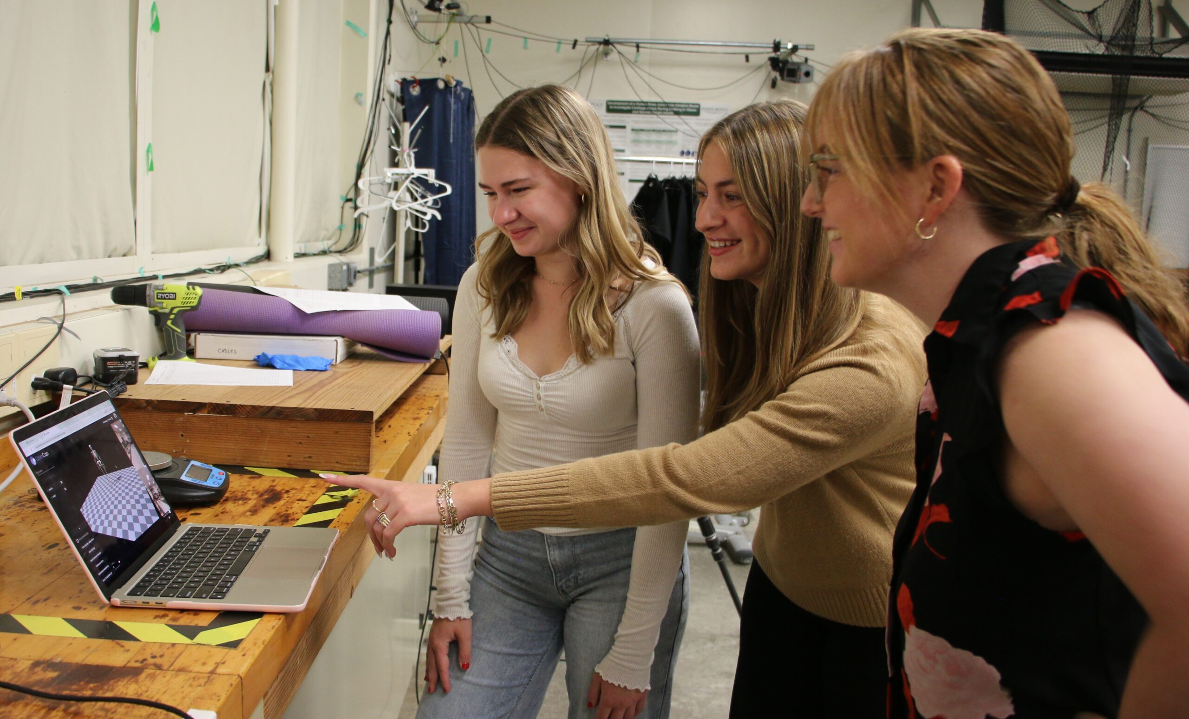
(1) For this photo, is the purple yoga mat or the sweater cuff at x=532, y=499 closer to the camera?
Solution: The sweater cuff
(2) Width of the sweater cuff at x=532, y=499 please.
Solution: 98 mm
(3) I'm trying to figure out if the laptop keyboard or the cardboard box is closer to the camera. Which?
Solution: The laptop keyboard
